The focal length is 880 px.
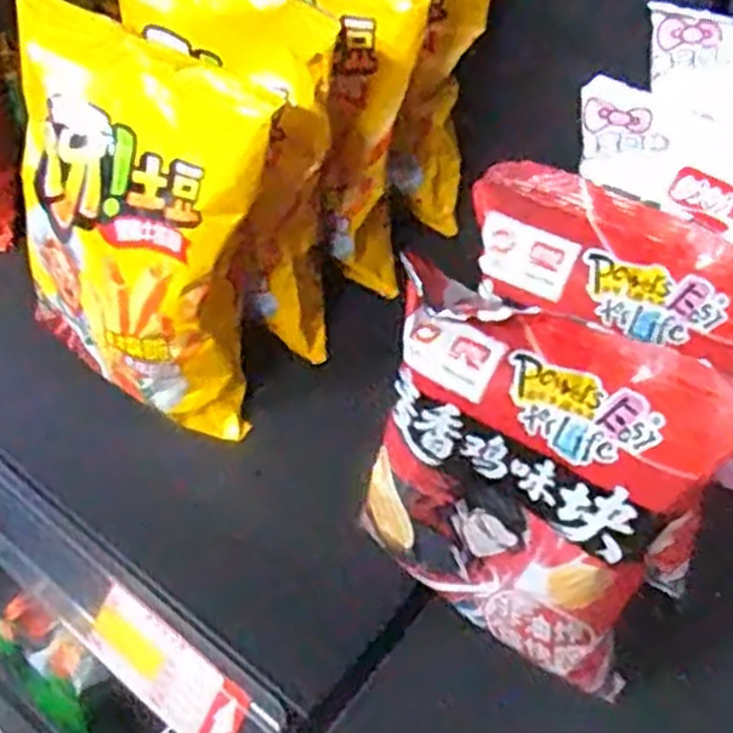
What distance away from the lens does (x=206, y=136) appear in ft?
1.221

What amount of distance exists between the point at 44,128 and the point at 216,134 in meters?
0.100

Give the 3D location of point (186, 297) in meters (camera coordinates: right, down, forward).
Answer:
(-0.083, -0.032, 0.405)

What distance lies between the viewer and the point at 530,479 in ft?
1.008

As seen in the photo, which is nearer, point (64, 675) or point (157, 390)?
point (157, 390)

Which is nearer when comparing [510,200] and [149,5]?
[510,200]

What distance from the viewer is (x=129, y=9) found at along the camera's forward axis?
443 mm

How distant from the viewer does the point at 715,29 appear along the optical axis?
404 millimetres

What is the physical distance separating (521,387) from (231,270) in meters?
0.196

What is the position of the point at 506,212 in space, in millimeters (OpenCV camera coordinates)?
(54, -60, 342)

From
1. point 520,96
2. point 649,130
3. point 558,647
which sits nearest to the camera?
point 558,647

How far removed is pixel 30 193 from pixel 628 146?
0.289 meters

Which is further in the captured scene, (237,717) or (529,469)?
(237,717)

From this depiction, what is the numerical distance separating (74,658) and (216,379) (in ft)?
1.129

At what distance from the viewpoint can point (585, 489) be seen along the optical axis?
295 mm

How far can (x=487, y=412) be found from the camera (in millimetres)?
302

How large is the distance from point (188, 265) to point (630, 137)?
0.656 feet

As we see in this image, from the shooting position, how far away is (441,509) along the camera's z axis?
0.340 m

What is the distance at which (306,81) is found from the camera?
1.299 feet

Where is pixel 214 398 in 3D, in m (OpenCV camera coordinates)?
(-0.080, 0.017, 0.463)

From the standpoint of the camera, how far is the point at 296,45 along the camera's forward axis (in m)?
0.392

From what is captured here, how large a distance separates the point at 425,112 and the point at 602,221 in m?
0.209

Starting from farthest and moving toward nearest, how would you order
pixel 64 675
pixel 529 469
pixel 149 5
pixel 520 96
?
pixel 64 675
pixel 520 96
pixel 149 5
pixel 529 469
